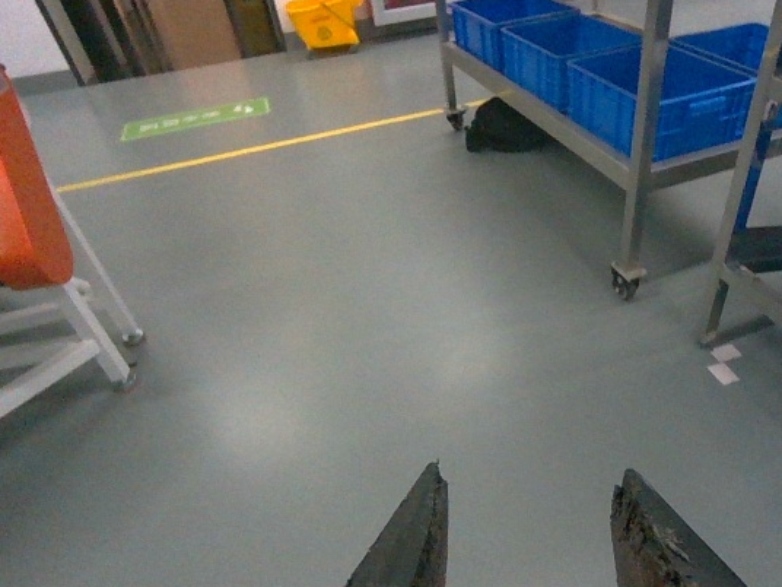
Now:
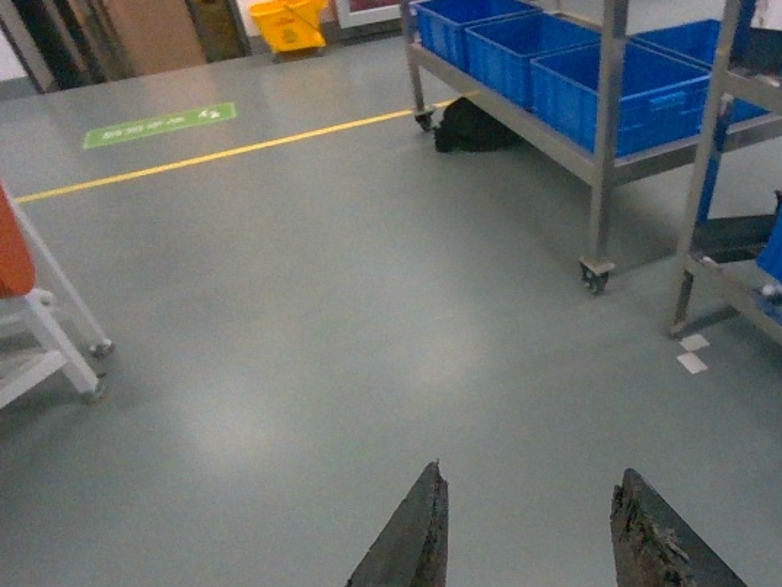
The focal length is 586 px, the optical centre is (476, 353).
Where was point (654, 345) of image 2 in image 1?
[684, 354]
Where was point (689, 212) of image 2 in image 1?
[726, 220]
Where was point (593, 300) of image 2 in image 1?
[622, 306]
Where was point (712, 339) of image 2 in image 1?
[745, 350]
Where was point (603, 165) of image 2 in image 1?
[638, 170]
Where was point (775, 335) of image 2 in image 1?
out of view
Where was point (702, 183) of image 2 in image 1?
[741, 190]
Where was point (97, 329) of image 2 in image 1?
[129, 318]
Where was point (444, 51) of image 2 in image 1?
[478, 51]
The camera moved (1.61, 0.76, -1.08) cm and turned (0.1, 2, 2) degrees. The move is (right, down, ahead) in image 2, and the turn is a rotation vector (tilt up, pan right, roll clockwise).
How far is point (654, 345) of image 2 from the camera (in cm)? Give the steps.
In image 1: (684, 354)
Lens distortion: small
Without the rotation = (684, 354) rotated by (-0.1, -2, -2) degrees = (661, 348)
Shift in x = 661 − 654 = 7 px, too small to triangulate
Estimated depth ≈ 154.3 cm
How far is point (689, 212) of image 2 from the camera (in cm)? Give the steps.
In image 1: (726, 220)
Lens distortion: small
Without the rotation = (726, 220) rotated by (-0.1, -2, -2) degrees = (697, 215)
Shift in x = 697 − 689 = 8 px, too small to triangulate
Estimated depth ≈ 131.9 cm
